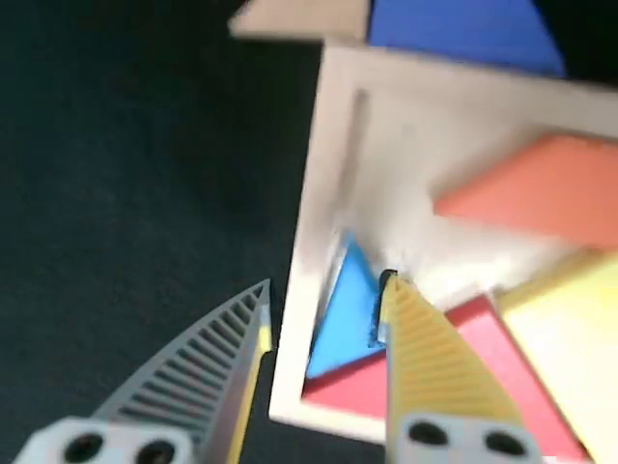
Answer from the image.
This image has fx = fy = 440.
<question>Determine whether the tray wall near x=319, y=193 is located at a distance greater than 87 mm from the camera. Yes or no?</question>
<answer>Yes</answer>
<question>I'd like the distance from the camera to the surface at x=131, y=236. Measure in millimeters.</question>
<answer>140</answer>
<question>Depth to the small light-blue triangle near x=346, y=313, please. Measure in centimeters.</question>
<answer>13.7</answer>
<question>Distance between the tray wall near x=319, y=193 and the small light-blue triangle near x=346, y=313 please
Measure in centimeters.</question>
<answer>4.0</answer>
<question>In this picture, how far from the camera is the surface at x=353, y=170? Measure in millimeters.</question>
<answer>119</answer>
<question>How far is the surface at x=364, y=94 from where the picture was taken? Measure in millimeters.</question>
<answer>108</answer>
